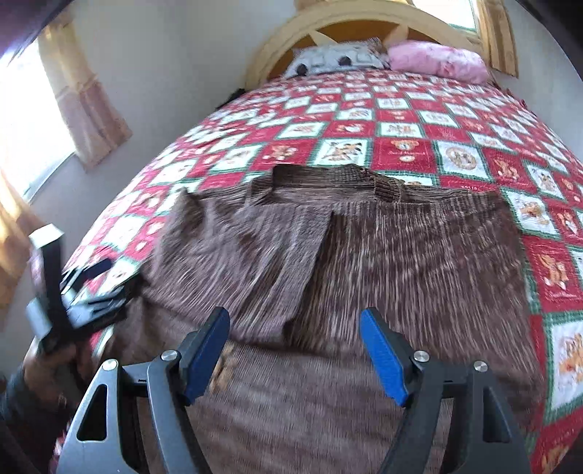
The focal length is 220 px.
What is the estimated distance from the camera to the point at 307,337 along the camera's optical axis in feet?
0.49

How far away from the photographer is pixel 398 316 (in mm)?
136

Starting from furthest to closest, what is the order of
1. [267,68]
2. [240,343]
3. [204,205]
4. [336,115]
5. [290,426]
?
1. [267,68]
2. [336,115]
3. [204,205]
4. [240,343]
5. [290,426]

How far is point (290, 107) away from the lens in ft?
1.86

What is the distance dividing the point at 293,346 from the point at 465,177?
283mm

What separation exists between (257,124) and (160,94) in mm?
1427

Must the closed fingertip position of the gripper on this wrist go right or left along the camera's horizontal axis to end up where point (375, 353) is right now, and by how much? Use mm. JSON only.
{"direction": "right", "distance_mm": 34}

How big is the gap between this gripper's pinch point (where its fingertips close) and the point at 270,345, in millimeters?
42

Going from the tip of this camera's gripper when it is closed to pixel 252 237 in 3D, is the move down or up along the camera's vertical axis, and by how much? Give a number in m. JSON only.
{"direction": "up", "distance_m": 0.051}

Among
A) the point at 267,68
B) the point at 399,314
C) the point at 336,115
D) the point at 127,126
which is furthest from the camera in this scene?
the point at 267,68

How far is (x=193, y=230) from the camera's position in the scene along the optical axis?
0.26 m

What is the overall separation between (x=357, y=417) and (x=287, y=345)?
0.07 meters

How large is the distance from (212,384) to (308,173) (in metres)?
0.25

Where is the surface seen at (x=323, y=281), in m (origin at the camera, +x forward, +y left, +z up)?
(0.173, -0.024, -0.023)

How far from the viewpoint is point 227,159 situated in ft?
1.25

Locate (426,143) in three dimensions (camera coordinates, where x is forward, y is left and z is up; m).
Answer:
(0.274, -0.205, 0.168)

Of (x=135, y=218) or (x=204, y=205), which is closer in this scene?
(x=204, y=205)

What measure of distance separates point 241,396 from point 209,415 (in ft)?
0.11

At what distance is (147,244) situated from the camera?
0.988 ft

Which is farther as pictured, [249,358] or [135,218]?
[135,218]

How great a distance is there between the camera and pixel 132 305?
21.7 centimetres

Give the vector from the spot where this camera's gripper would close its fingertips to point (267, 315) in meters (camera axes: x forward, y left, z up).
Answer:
(0.035, 0.021, -0.012)

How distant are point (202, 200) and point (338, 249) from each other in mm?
213

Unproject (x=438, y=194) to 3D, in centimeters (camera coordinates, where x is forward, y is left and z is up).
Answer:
(19.3, -15.1, 5.9)

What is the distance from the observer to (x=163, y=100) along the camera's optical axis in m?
1.21

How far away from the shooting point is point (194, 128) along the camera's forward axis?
0.78 metres

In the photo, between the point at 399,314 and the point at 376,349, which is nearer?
the point at 376,349
